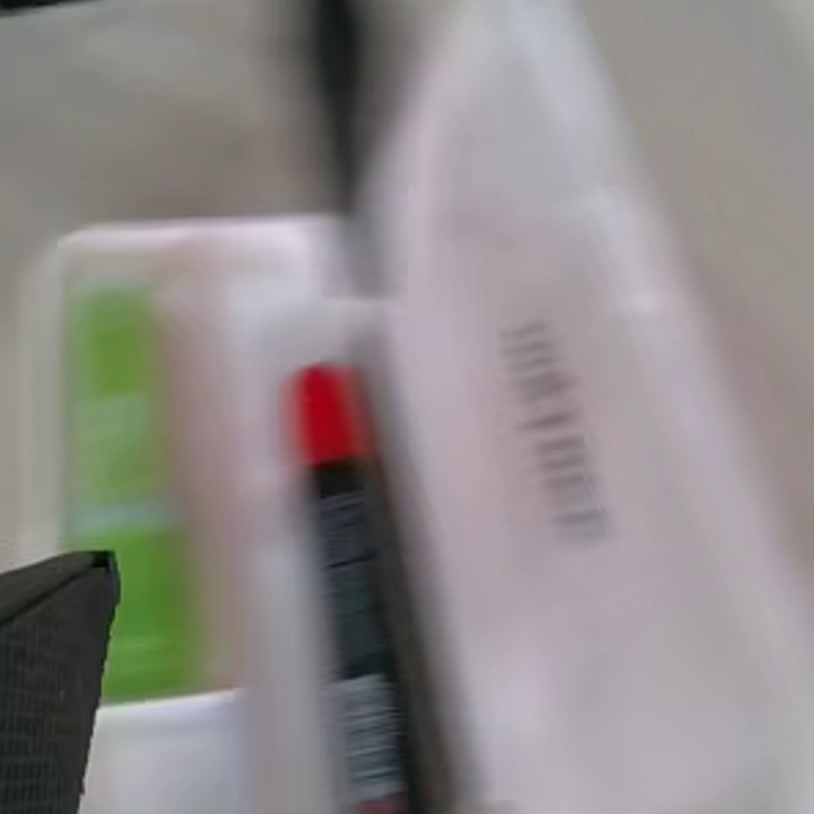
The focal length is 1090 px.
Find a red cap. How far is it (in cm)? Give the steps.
Location: (327, 409)
Endpoints: (294, 423), (357, 405)
Apparent size = √((357 − 294)² + (423 − 405)²) = 66 px
Physical size ≈ 1.6 cm
Depth = focal length × physical size / apparent size = 1090 × 1.6 / 66 = 26.4 cm
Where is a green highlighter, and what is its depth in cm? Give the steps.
Location: (119, 508)
Endpoints: (65, 496), (171, 481)
Apparent size = √((171 − 65)² + (496 − 481)²) = 107 px
Physical size ≈ 2.5 cm
Depth = focal length × physical size / apparent size = 1090 × 2.5 / 107 = 25.5 cm
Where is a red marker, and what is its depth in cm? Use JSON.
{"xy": [393, 766], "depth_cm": 21.4}
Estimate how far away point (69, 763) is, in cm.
8.8
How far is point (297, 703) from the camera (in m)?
0.233
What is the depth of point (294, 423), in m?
0.263
